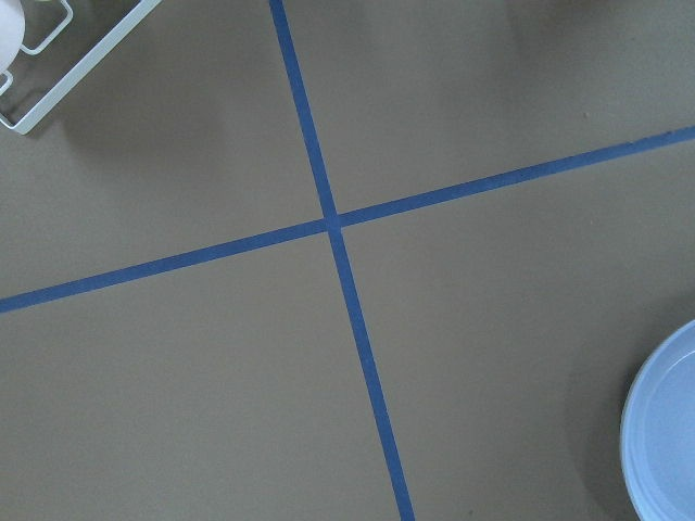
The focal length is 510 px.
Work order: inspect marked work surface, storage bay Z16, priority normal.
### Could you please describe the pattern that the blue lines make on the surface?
The blue lines cross each other to form a large, slightly tilted cross.

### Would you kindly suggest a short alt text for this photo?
A greyish-brown surface with crossing blue lines, with pale objects partly visible at the edges.

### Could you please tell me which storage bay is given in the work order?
Bay Z16

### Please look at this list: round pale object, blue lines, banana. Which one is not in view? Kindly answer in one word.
Banana

### Estimate the camera's range to the plate at (665,433).
36.6 centimeters

### The surface at (137,293) — depth?
36.2 centimeters

